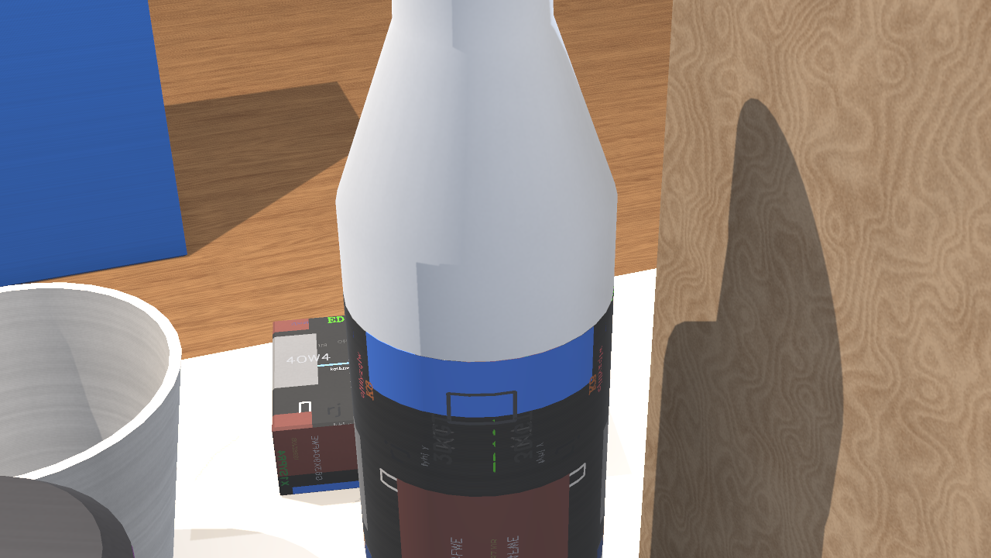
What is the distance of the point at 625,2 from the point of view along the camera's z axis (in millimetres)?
2544

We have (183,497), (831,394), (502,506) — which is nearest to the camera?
(831,394)

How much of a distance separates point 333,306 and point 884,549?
1402 millimetres

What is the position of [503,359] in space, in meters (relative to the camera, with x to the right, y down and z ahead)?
(0.002, 0.016, 0.267)

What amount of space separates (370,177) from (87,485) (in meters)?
0.106

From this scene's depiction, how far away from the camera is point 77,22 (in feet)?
5.048

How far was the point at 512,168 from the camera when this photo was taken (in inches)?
9.93

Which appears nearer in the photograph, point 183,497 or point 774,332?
point 774,332

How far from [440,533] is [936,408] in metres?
0.114

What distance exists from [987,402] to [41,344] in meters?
0.256

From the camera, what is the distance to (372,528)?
12.24 inches

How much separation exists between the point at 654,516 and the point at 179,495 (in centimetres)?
15.2

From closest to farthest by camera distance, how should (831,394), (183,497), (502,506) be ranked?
(831,394)
(502,506)
(183,497)

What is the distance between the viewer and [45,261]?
167.5cm

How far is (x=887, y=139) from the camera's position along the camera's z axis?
0.745 feet

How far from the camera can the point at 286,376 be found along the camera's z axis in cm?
41.5

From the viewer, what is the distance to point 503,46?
24.7cm

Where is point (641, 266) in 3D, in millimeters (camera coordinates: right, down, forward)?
(189, -17, 1704)

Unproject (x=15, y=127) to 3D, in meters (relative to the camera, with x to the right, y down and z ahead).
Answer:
(-0.577, -0.182, 1.577)

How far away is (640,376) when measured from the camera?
1.501 feet

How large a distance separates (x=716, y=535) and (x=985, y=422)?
11.0cm

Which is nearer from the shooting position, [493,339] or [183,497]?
[493,339]

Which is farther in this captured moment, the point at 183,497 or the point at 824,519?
the point at 183,497
